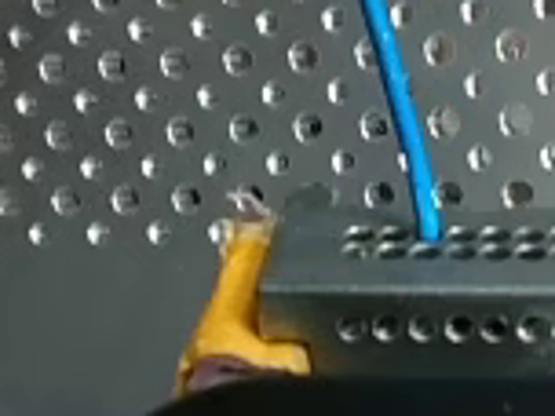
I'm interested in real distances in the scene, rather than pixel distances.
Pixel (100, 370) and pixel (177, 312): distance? about 3.3 cm
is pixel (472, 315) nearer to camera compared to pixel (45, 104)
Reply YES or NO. YES
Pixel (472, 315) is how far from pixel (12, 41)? about 26.5 cm
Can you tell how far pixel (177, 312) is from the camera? about 34.0 cm
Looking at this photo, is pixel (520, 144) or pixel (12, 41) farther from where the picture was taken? pixel (12, 41)
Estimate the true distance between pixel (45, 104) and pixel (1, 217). about 3.9 cm
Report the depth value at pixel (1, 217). about 36.1 cm
